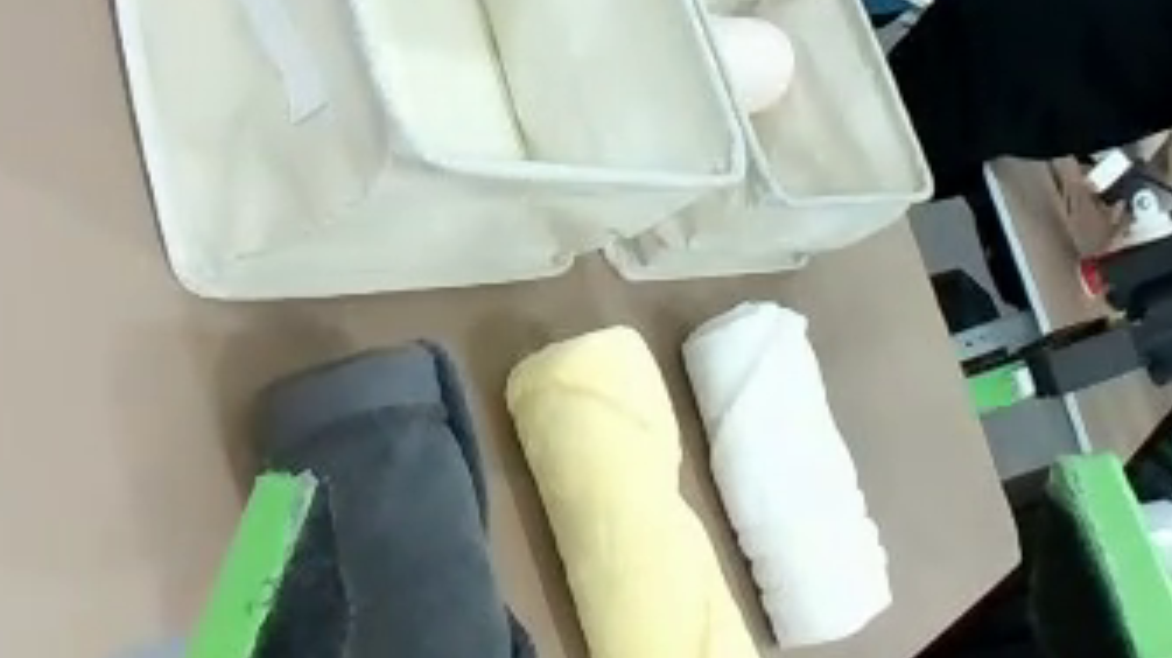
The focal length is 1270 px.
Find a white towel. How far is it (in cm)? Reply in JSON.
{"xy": [781, 460], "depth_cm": 73.6}
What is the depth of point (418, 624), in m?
0.432
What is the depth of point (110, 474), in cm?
41.8
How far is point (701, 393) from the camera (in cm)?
76.2
